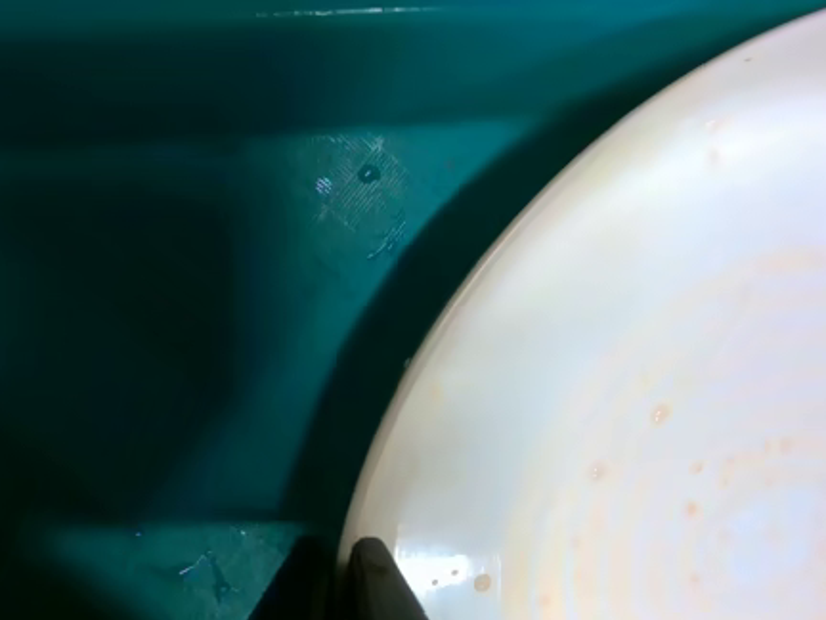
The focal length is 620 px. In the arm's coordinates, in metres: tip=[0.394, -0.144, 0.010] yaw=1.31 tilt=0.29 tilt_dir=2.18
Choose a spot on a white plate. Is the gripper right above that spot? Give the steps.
White plate: at (652, 487)
Going straight down, the gripper lands at: (321, 525)
Error right in the picture ~ 0.061 m
Error up in the picture ~ 0.004 m
Picture right, in the arm's axes = (cos(yaw), sin(yaw)) = (cos(1.31), sin(1.31)) = (0.258, 0.966)
Picture up, in the arm's axes = (-sin(yaw), cos(yaw)) = (-0.966, 0.258)
Move = error right * picture right + error up * picture up = 0.061 * (0.258, 0.966) + 0.004 * (-0.966, 0.258) = (0.012, 0.060) m
Target = tip + move = (0.394, -0.144) + (0.012, 0.060) = (0.406, -0.084) m
Distance to move = sqrt(0.012**2 + 0.060**2) = 0.061 m
Lined up (within 0.02 m)? 0.061 >= 0.02, so no
